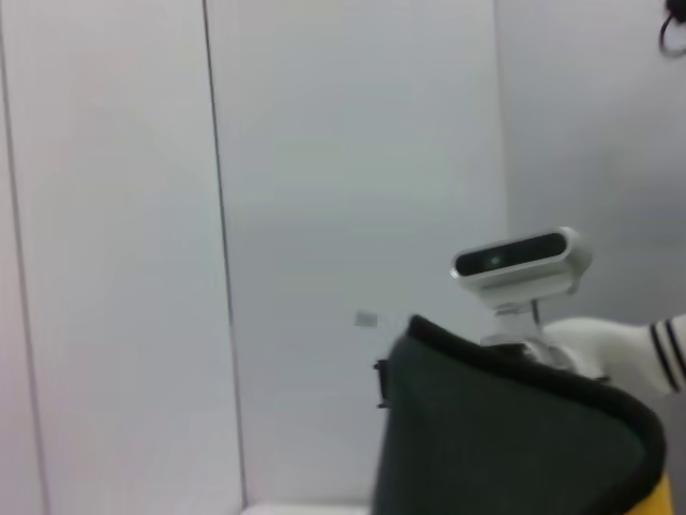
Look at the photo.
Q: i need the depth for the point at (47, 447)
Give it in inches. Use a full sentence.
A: In this image, the depth of the point at (47, 447) is roughly 22 inches.
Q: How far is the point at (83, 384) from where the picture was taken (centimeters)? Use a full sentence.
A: The point at (83, 384) has a depth from the camera of 61 centimeters.
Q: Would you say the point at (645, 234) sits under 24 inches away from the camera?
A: No.
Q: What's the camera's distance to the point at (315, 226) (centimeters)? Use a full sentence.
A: The camera sees the point at (315, 226) at a depth of 91 centimeters.
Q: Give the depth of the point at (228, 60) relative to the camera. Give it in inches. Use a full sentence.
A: In this image, the depth of the point at (228, 60) is roughly 36 inches.
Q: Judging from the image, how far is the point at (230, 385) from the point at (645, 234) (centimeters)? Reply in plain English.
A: Straight-line distance, the point at (230, 385) to the point at (645, 234): 84 centimeters.
